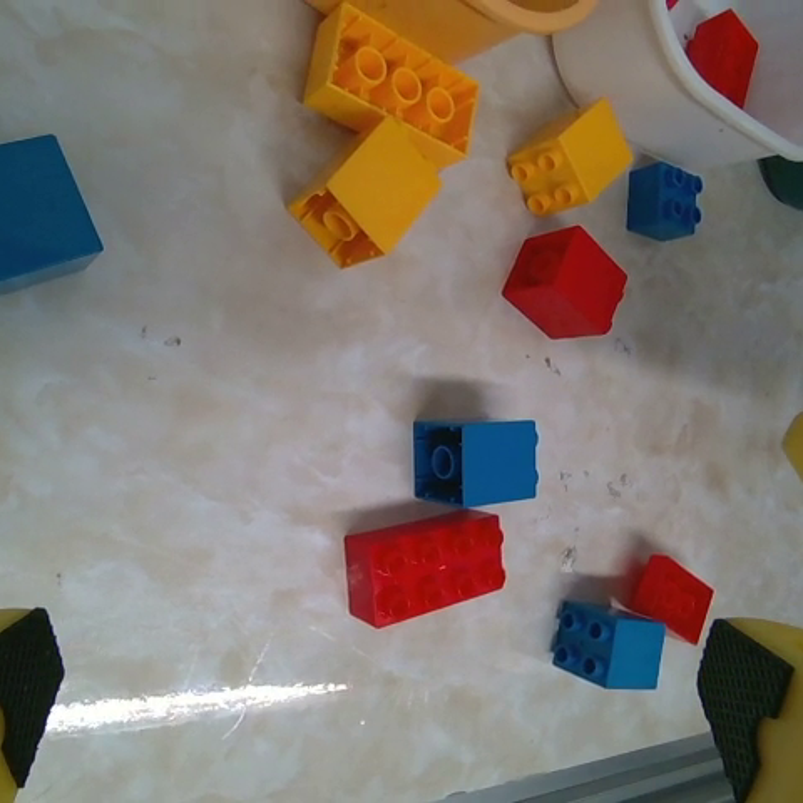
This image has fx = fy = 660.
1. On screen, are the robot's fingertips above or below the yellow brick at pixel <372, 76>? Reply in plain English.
In the picture, the robot's fingertips are below the yellow brick at pixel <372, 76>.
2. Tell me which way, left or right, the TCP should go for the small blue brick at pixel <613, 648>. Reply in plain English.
Hmm, right.
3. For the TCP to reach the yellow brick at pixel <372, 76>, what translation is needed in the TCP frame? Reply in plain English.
Estimate: 0.3 cm to the left, 7.6 cm up and 19.7 cm forward.
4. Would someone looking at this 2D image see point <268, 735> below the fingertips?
Yes.
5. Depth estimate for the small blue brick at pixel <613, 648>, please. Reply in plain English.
About 29.3 cm.
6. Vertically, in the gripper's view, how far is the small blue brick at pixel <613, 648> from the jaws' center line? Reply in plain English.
You need 15.4 cm down.
